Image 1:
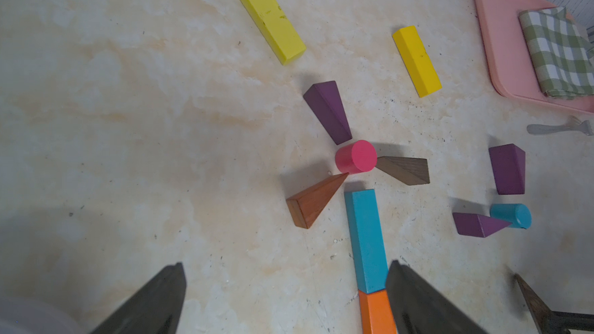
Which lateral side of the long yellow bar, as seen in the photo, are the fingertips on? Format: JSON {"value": "left"}
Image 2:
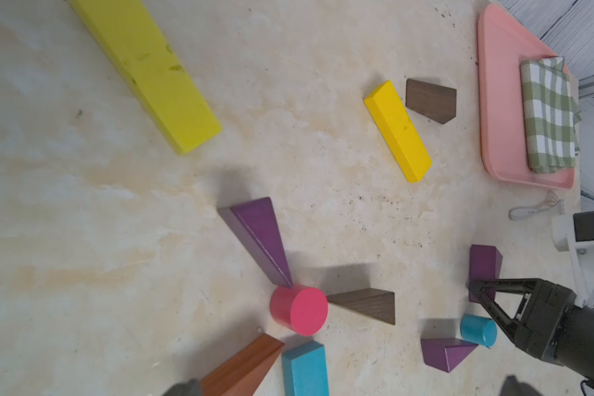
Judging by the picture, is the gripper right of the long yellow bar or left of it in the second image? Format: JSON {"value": "right"}
